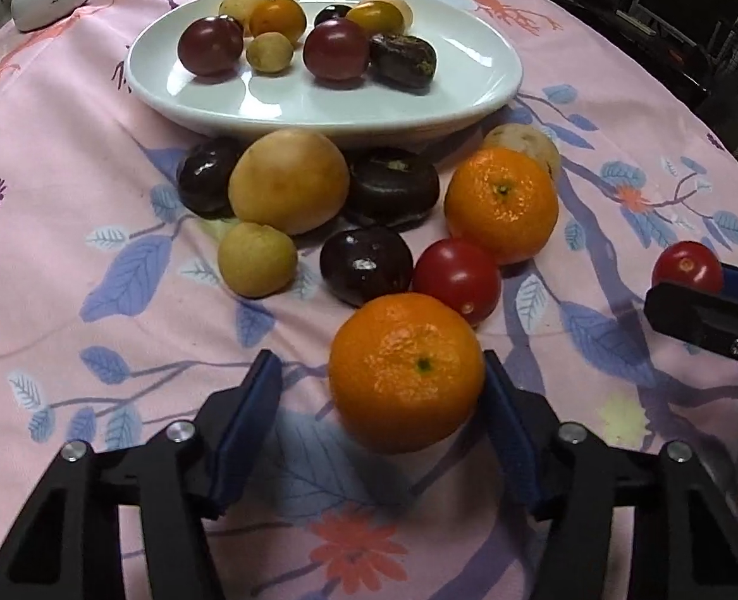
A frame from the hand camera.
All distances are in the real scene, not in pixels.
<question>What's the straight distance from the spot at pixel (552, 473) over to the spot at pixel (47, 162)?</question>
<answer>About 10.9 in.</answer>
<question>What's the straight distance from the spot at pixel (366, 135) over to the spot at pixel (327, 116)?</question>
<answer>About 2.2 in.</answer>
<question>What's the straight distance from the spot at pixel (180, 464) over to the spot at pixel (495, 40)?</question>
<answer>About 11.8 in.</answer>
